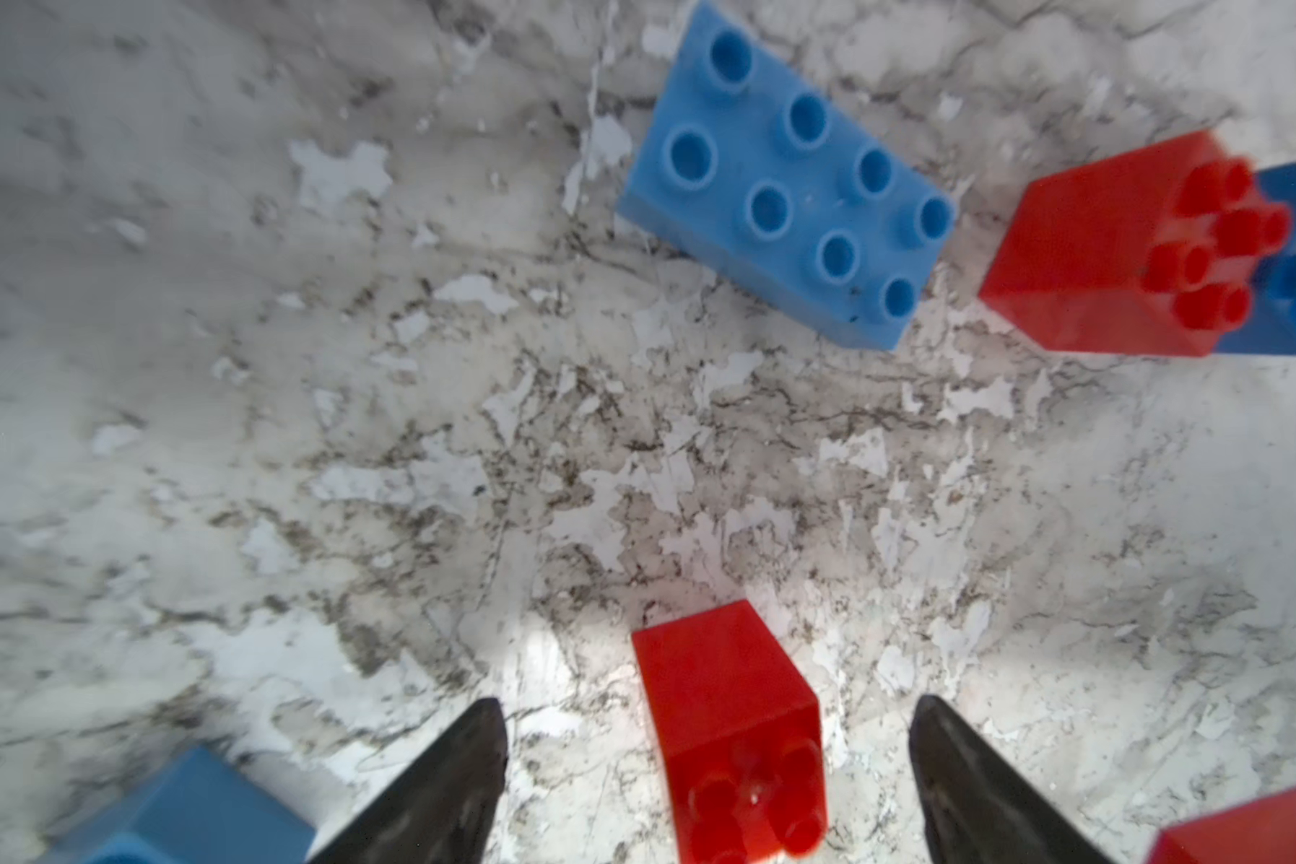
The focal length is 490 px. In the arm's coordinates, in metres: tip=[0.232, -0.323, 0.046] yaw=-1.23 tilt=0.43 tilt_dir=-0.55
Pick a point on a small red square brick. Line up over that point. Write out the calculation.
Small red square brick: pixel (731, 720)
Going straight down, the gripper lands at: (692, 704)
Offset right in the image ≈ 0.007 m
Offset up in the image ≈ -0.001 m
Image right, in the arm's axes = (cos(yaw), sin(yaw)) = (cos(-1.23), sin(-1.23)) = (0.334, -0.942)
Image up, in the arm's axes = (-sin(yaw), cos(yaw)) = (0.942, 0.334)
Move = offset right × image right + offset up × image up = 0.007 × (0.334, -0.942) + (-0.001) × (0.942, 0.334) = (0.001, -0.007) m
Target = tip + move = (0.232, -0.323) + (0.001, -0.007) = (0.233, -0.330) m
Length of the move = √(0.001² + (-0.007)²) = 0.007 m
Lined up before the move (within 0.02 m)? 0.007 < 0.02, so yes
